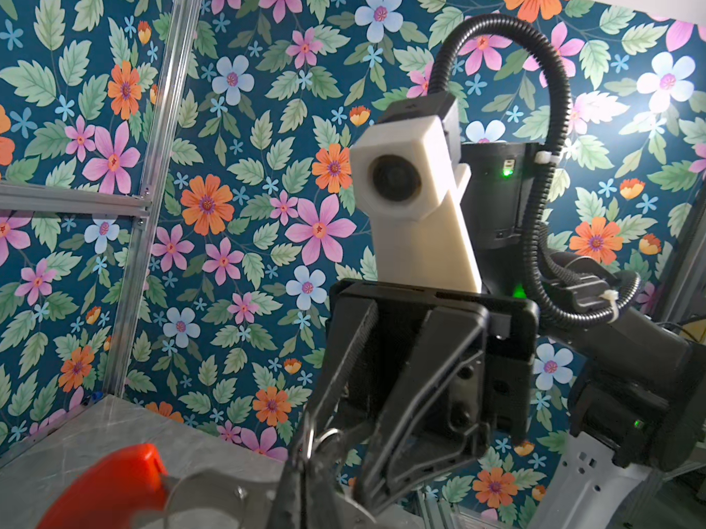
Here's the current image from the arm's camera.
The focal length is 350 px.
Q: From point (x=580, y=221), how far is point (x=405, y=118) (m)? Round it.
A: 0.70 m
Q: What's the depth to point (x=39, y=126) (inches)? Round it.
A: 17 in
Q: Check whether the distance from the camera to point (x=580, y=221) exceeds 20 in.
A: yes
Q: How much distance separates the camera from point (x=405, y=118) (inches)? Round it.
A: 6 in
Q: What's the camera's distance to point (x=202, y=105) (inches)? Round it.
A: 27 in
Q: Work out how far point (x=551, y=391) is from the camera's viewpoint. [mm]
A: 748 mm
